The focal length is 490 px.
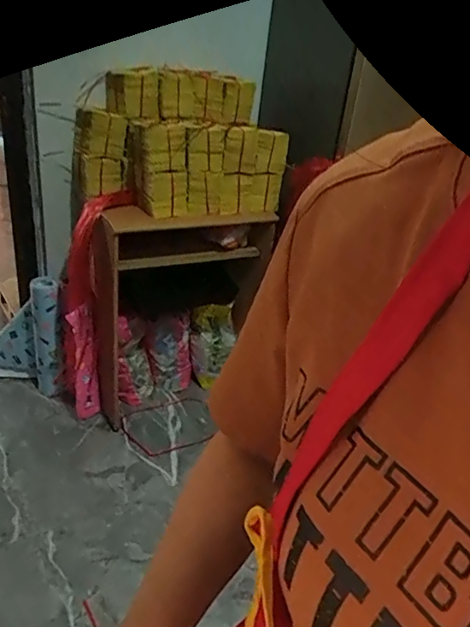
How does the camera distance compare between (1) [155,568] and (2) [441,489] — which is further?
(1) [155,568]

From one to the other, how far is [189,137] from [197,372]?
1065mm

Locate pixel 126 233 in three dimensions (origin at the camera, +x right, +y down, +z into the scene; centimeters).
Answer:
(-34.3, -25.1, 155.4)

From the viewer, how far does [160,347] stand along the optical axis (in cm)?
208.2

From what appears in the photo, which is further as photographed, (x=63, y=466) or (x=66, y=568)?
(x=63, y=466)

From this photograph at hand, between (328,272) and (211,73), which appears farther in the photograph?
(211,73)

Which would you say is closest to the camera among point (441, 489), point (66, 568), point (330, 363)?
point (441, 489)

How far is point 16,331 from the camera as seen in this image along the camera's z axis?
2.083 m

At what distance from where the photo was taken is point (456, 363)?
0.550ft

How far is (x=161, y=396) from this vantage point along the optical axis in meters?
2.172

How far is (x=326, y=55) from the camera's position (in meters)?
1.784

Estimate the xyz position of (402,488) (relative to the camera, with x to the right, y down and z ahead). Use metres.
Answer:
(0.057, 0.059, 0.168)

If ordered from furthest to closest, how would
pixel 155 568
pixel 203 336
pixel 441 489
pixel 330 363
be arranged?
pixel 203 336 > pixel 155 568 > pixel 330 363 > pixel 441 489

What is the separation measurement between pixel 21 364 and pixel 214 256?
1.000m

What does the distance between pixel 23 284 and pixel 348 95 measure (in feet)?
5.340

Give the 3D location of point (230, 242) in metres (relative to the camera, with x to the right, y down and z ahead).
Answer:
(-0.017, -0.265, 1.833)

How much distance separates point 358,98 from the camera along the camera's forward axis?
5.257 feet

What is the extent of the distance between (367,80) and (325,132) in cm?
31.9

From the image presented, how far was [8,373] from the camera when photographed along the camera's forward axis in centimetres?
214.0

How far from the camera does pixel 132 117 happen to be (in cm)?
169.0

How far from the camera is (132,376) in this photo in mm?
2058

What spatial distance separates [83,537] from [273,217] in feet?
4.184

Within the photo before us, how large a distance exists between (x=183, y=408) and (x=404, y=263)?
194.5 centimetres
